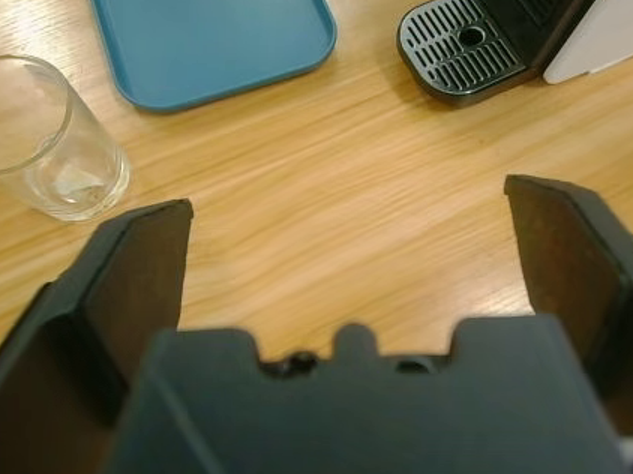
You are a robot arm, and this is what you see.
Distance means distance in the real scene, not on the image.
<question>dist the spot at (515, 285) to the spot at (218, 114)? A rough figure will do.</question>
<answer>About 24 cm.</answer>
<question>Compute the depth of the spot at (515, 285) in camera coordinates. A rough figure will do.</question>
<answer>I'd estimate 29 cm.</answer>
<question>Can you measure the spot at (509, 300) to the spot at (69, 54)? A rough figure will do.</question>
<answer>The distance is about 37 cm.</answer>
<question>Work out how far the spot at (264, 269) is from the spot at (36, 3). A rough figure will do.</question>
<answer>Around 29 cm, point to point.</answer>
